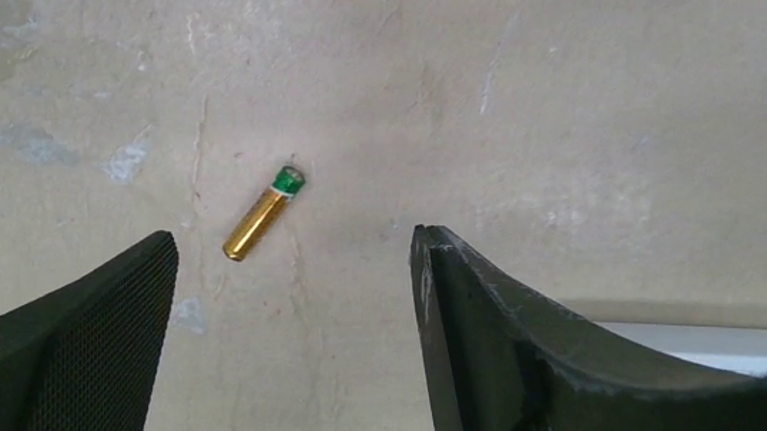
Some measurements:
How far forward along the tool axis does the gold battery sit relative to the gripper's fingertips? Roughly is fine.
Answer: about 0.06 m
teleop check: sideways distance from claw to the gold battery? Roughly is fine.
Answer: 0.02 m to the left
